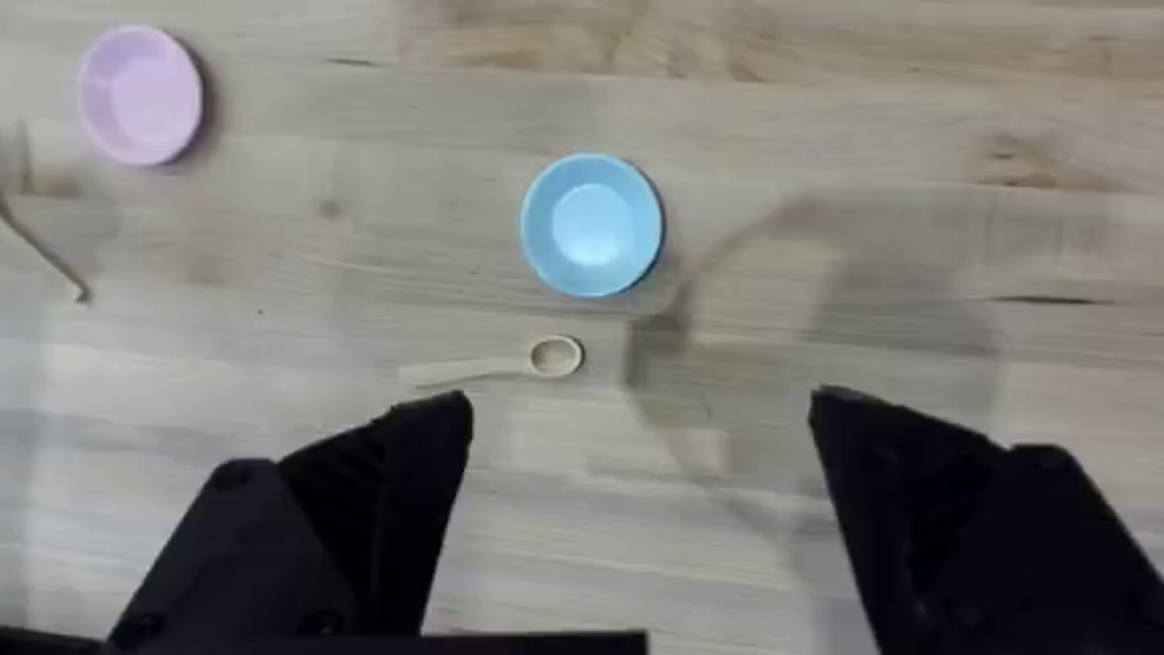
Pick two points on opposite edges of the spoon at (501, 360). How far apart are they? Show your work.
Real size ~ 11.0 cm
Endpoints: (403, 366), (584, 355)
Size in pixels = sqrt((584 - 403)**2 + (366 - 355)**2) = 181 px
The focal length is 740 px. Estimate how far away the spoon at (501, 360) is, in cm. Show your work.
Depth = focal length * real size / size in pixels = 740 * 11.0 / 181 = 45.0 cm
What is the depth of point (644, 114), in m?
0.409
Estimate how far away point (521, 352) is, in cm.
43.4
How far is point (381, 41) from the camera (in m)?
0.423
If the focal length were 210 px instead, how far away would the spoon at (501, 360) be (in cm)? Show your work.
Depth = focal length * real size / size in pixels = 210 * 11.0 / 181 = 12.8 cm
